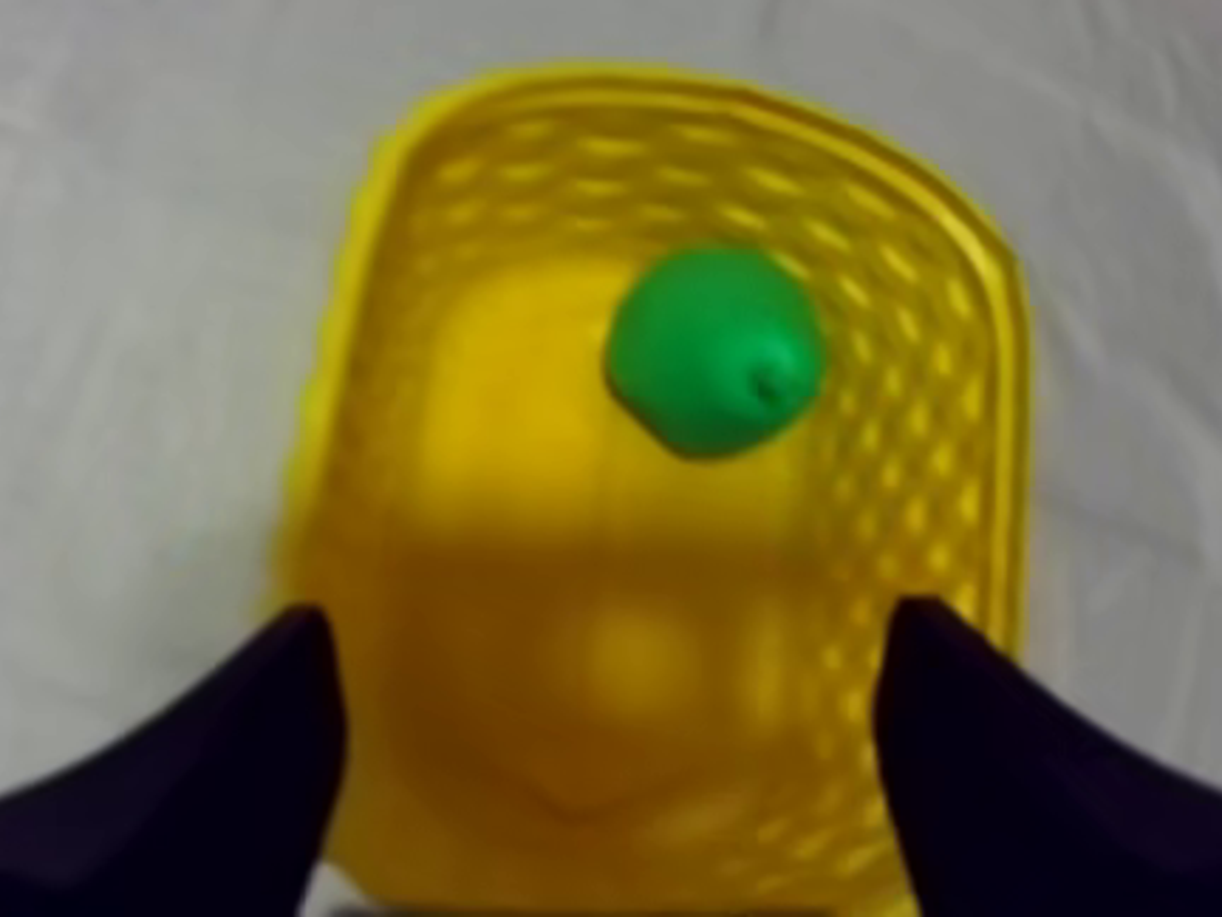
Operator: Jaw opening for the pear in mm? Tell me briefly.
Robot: Looks like 62 millimeters.
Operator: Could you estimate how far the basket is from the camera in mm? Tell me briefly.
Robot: About 283 millimeters from the camera.
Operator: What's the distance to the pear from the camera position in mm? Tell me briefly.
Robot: 300 millimeters.
